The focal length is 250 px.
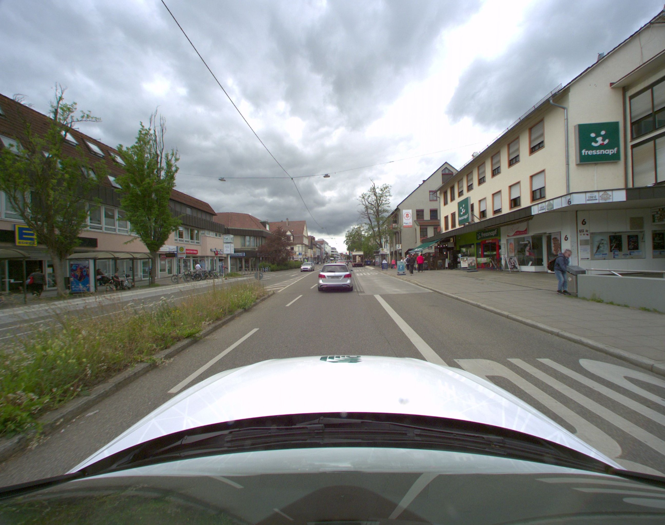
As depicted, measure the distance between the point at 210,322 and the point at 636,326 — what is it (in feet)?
28.5

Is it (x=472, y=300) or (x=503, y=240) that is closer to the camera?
(x=472, y=300)

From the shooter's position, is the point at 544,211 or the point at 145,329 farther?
the point at 544,211

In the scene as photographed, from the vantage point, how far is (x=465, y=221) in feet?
67.9

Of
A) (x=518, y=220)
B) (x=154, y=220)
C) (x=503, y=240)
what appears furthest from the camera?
(x=154, y=220)

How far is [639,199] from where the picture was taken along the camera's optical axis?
418 inches

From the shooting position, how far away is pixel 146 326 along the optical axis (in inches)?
155

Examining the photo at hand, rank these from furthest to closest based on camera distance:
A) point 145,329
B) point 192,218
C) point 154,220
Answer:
1. point 192,218
2. point 154,220
3. point 145,329

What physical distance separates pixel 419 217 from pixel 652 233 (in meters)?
38.4

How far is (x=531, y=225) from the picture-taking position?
1548 centimetres

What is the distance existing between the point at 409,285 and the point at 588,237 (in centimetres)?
915

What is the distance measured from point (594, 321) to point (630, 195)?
30.0ft

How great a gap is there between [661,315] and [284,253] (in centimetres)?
4379

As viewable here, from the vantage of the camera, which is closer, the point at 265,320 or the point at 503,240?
the point at 265,320

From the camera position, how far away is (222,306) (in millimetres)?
6771

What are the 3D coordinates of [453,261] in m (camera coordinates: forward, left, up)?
(24.42, -11.40, 0.01)

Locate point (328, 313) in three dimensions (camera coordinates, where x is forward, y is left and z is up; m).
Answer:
(7.28, 0.27, -1.53)

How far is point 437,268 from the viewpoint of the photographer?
26.1 m

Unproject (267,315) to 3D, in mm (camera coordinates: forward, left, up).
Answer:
(7179, 2002, -1559)

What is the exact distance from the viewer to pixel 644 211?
12.5m

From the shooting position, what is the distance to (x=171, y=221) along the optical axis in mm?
20406

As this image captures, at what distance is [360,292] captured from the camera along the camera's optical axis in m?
12.4

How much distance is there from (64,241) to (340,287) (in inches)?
635
